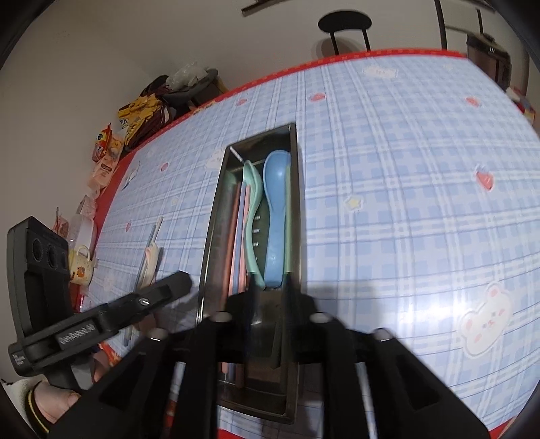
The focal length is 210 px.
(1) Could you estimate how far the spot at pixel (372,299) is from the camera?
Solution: 14.6cm.
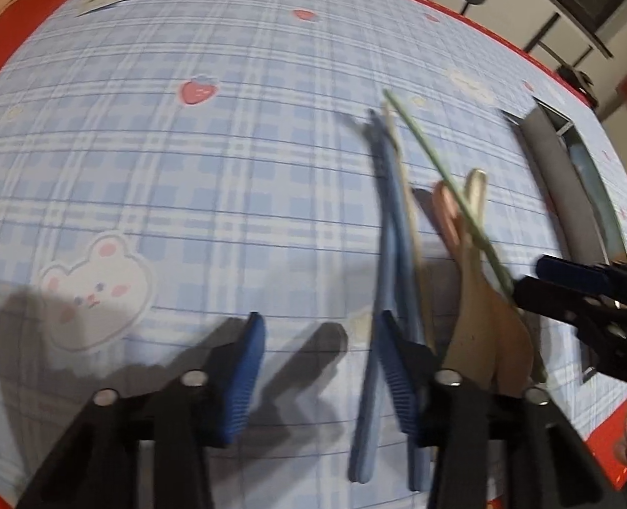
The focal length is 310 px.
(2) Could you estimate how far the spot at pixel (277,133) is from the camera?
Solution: 17.4cm.
